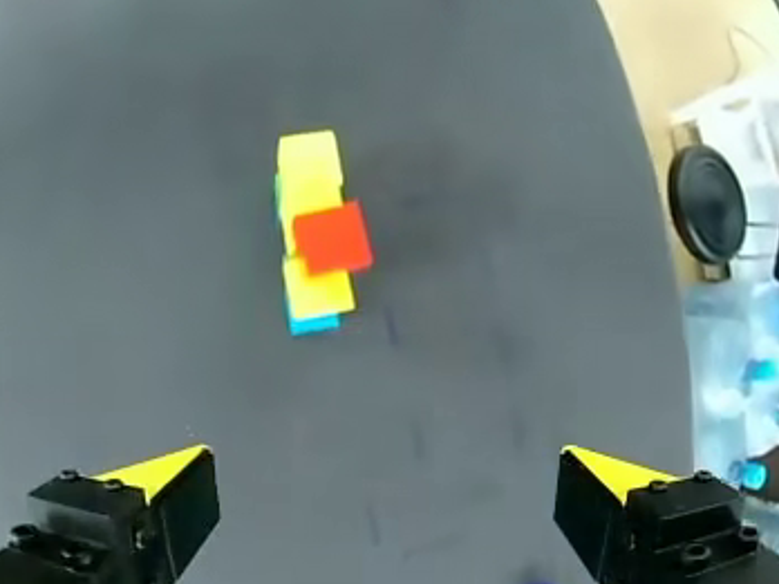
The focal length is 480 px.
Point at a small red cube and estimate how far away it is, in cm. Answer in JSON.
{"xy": [332, 242], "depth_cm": 21.0}
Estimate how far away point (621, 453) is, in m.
0.384
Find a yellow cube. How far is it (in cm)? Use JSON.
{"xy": [327, 294], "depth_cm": 23.8}
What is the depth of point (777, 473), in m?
1.198
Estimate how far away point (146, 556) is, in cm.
6.7
